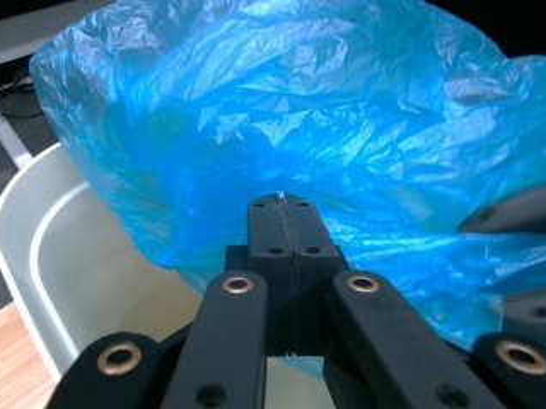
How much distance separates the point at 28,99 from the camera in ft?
5.32

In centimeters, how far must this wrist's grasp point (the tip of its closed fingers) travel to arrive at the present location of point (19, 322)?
39.4

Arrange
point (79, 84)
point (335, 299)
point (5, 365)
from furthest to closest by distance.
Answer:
point (5, 365) > point (79, 84) > point (335, 299)

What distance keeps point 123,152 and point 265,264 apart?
0.08 m

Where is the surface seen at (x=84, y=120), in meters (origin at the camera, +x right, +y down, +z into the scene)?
(-0.070, -0.031, 0.132)

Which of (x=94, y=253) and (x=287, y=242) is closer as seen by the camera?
(x=287, y=242)

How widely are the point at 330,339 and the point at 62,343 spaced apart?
7.3 centimetres

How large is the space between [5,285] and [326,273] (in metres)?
1.28

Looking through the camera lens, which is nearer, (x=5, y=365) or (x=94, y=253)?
(x=94, y=253)

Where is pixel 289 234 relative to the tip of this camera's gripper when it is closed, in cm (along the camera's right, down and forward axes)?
(0.4, -0.1, -2.6)

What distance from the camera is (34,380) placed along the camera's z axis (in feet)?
1.11

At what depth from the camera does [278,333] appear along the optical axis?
82mm

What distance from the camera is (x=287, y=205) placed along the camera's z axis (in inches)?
4.26

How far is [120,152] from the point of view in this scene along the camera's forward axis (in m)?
0.13

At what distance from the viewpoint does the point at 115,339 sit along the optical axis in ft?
0.20

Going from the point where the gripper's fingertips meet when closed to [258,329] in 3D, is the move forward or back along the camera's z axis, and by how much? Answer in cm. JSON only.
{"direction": "back", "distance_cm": 5.4}

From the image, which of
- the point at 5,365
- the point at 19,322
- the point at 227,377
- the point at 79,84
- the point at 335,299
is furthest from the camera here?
the point at 19,322

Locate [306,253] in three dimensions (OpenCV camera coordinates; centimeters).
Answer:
(0.7, 1.0, 8.0)

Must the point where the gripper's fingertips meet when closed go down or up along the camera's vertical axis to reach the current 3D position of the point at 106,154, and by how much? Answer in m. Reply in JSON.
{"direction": "up", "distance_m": 0.027}

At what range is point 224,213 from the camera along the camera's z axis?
13.5 centimetres

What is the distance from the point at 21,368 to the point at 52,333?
34.0 cm

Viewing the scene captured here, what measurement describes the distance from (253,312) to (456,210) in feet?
0.37

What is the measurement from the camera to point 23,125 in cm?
150.5

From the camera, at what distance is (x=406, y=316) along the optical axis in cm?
6.5

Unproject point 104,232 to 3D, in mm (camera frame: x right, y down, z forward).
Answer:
(-74, 12, 156)

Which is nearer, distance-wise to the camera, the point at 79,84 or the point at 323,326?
the point at 323,326

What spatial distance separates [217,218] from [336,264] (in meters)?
0.06
